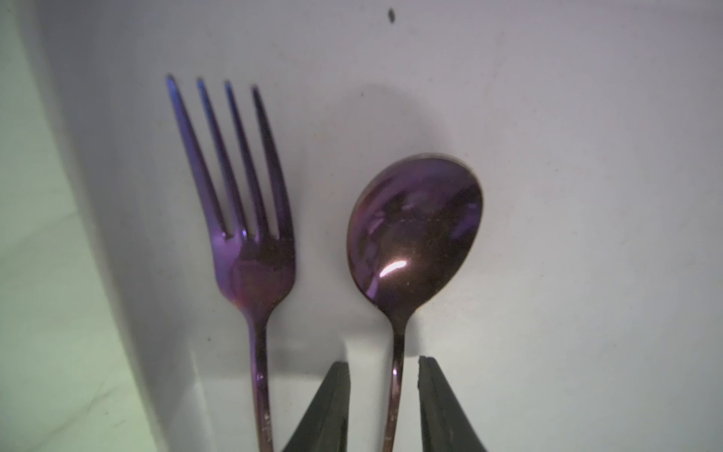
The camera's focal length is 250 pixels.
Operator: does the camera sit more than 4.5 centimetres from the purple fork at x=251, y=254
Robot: yes
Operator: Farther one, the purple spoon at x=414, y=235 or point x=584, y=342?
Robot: Probably point x=584, y=342.
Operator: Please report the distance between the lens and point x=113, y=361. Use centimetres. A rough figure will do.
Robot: 8 centimetres from the camera.
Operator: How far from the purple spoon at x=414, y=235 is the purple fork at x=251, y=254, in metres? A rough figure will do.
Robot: approx 0.05 metres
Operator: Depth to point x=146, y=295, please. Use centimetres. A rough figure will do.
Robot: Somewhere near 8 centimetres.
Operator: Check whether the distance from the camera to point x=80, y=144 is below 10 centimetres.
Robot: yes
